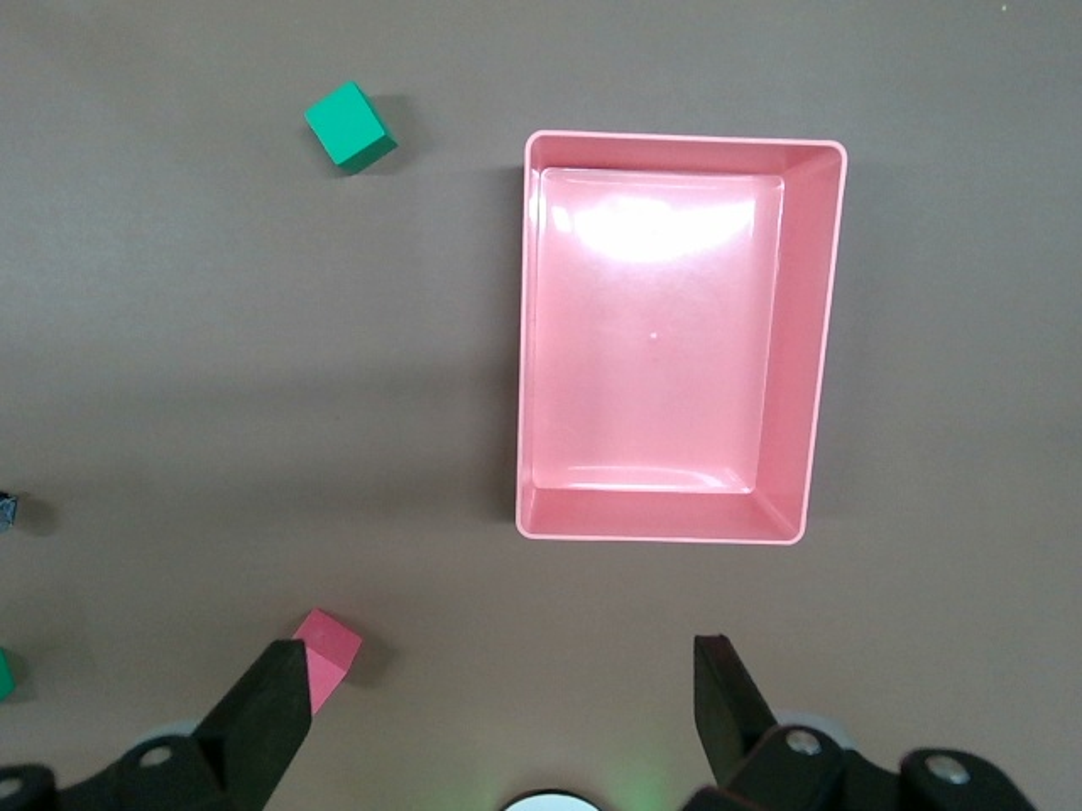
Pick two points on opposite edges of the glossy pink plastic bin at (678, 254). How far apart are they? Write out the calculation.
Real size ≈ 32.0 cm
Edges: (671, 539), (687, 137)
Apparent size = sqrt((687 - 671)^2 + (539 - 137)^2) = 402 px
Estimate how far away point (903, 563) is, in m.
0.652
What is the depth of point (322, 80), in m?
0.562
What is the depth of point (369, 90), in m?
0.563
